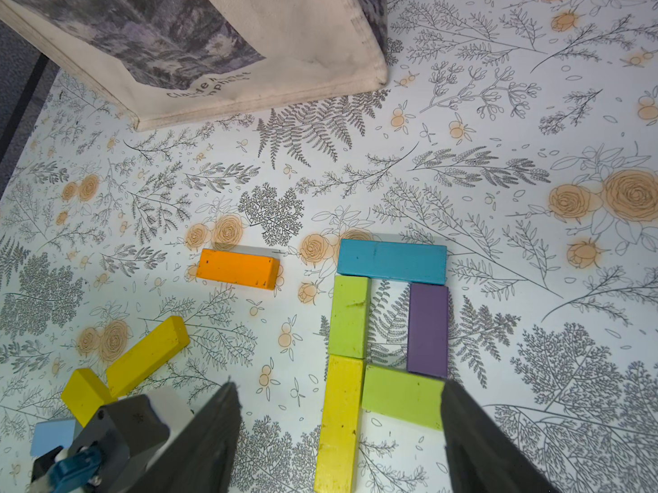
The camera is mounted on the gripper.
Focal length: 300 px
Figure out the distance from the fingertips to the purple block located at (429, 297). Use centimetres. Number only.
15.5
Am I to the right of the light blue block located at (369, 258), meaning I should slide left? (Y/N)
N
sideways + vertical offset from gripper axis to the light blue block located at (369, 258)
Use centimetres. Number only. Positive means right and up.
[2.7, -5.0]
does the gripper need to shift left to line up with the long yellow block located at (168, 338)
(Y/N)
Y
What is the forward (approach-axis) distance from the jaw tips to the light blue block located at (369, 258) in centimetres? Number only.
15.6
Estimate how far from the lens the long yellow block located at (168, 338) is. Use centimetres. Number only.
29.7
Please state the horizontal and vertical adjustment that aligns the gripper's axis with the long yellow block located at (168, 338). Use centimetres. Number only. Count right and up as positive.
[-16.6, -13.8]
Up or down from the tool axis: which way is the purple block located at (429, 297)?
down
